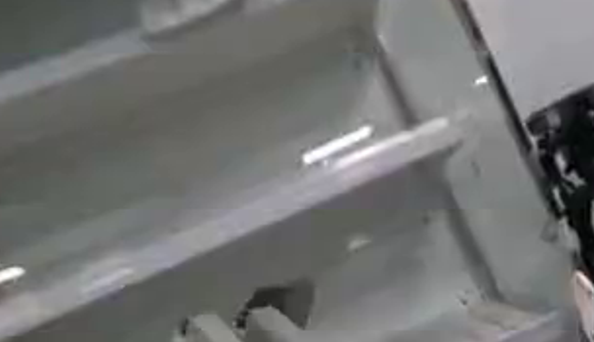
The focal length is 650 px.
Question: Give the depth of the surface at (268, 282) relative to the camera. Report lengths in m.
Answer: 1.367 meters

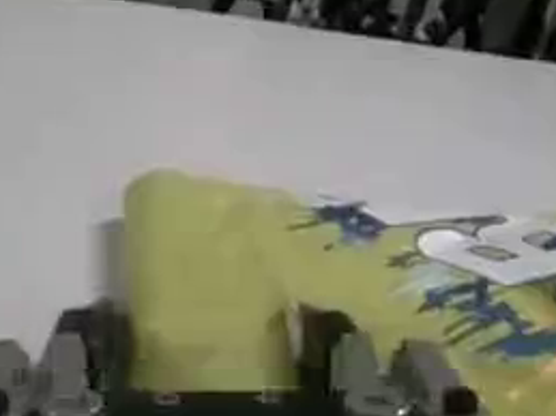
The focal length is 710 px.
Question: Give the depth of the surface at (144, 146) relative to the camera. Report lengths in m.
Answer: 0.348 meters

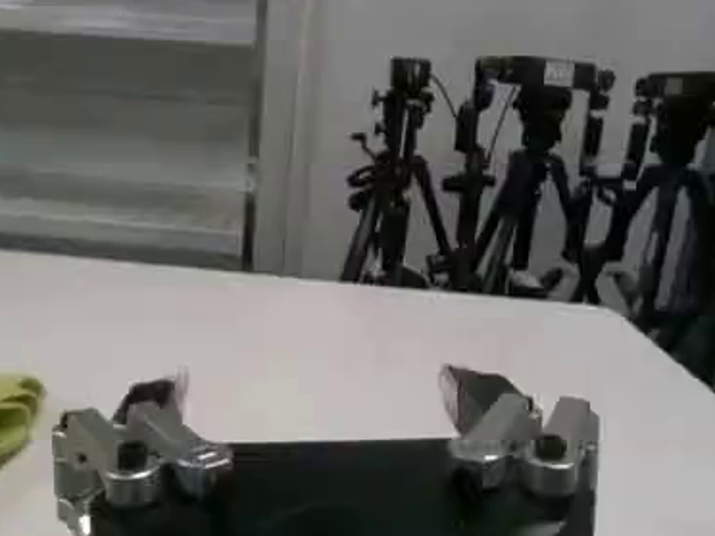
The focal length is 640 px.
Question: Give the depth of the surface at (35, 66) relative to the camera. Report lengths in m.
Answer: 1.406 meters

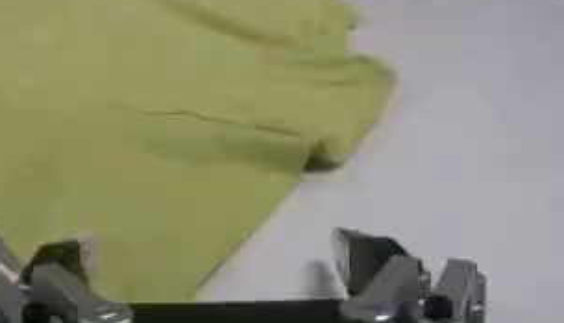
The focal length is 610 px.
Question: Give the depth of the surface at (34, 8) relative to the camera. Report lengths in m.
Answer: 0.419 meters

